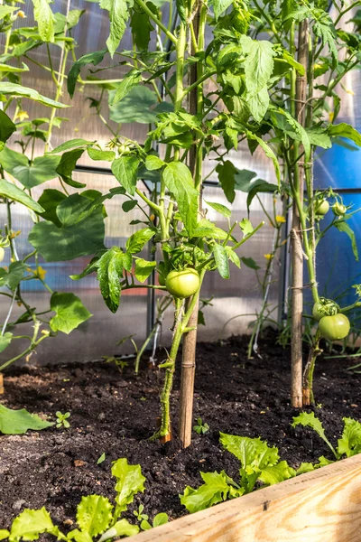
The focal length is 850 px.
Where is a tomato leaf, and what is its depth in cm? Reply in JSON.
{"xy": [183, 193], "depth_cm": 135.4}
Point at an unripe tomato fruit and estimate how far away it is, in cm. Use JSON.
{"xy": [182, 283], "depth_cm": 140.9}
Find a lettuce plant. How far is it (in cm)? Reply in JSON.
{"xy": [249, 473], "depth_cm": 141.4}
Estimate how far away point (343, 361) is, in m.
2.41
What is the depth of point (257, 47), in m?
1.35
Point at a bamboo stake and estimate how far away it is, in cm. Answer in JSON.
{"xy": [194, 318], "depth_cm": 157.8}
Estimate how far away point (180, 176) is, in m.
1.37
